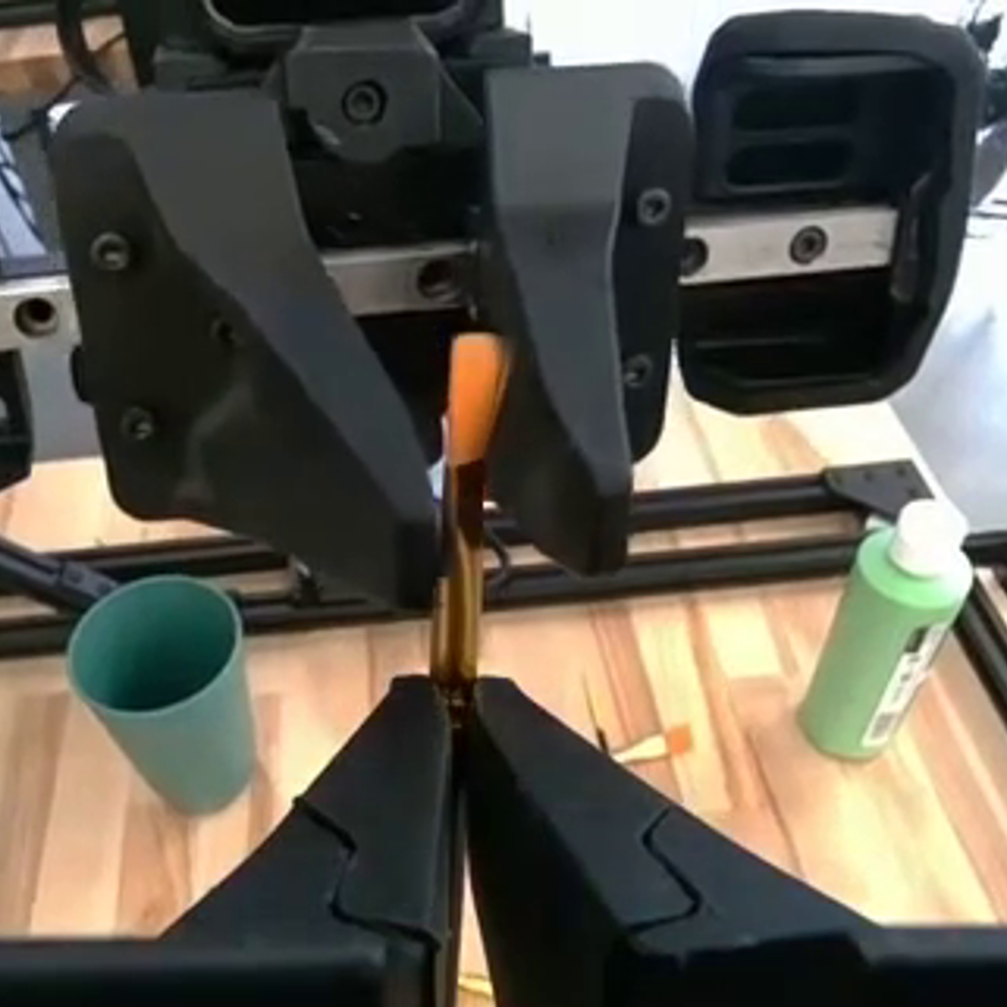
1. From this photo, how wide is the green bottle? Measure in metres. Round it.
0.05
